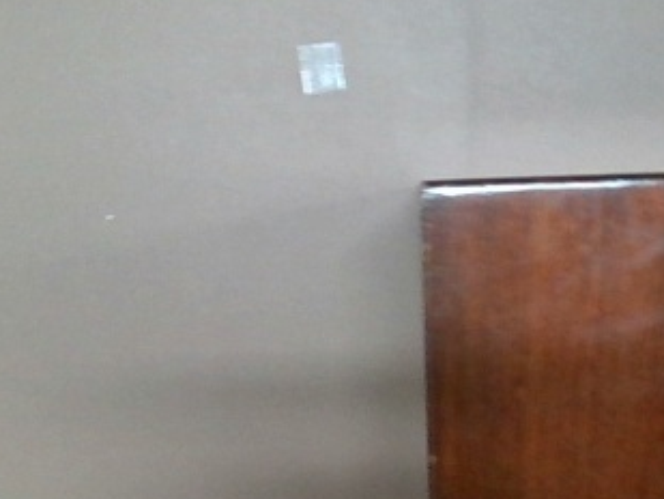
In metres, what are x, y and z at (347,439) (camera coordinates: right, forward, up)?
(0.010, 0.553, -0.129)

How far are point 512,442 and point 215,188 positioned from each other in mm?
289

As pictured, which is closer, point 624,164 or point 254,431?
point 624,164

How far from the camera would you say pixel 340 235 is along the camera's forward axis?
0.545 metres

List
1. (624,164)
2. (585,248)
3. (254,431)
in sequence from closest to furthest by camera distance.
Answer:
(585,248) < (624,164) < (254,431)

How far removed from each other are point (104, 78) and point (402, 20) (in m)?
0.192

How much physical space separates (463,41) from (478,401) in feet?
0.900

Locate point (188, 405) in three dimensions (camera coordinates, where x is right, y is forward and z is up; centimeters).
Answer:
(-9.7, 56.2, -10.6)

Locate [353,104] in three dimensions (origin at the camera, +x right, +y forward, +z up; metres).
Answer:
(0.014, 0.538, 0.090)

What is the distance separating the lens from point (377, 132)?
53.8 centimetres

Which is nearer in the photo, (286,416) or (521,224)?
(521,224)

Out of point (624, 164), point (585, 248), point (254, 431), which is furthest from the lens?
point (254, 431)

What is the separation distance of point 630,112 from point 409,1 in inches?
6.07

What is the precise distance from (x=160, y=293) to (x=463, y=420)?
0.928 ft

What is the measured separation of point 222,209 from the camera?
55.1 cm

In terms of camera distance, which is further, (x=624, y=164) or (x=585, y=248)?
(x=624, y=164)

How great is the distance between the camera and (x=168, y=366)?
0.561 meters

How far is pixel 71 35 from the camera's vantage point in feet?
1.810

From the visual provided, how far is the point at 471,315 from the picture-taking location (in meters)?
0.330

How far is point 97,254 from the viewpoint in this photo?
56.1 centimetres

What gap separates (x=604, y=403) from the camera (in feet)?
1.075

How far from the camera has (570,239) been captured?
0.325 meters

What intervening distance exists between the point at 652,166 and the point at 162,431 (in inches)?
14.40
